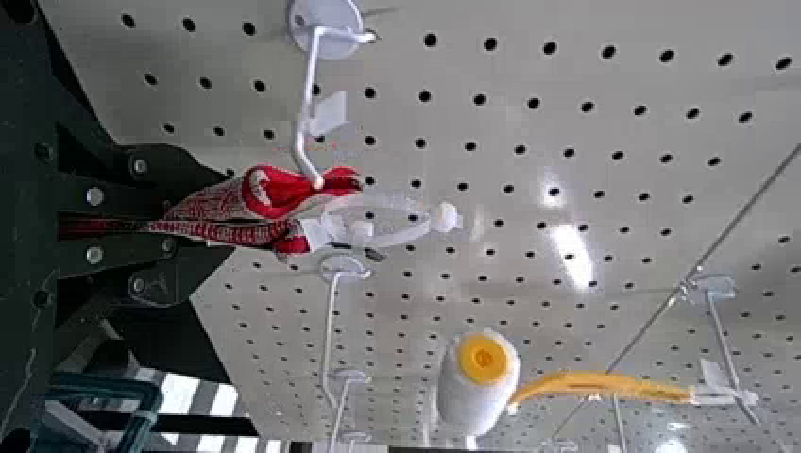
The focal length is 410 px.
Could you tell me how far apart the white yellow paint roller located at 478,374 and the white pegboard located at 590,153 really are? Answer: 14.0cm.
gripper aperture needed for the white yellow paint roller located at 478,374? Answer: 4.1cm.
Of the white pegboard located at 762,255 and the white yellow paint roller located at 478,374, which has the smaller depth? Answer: The white yellow paint roller.
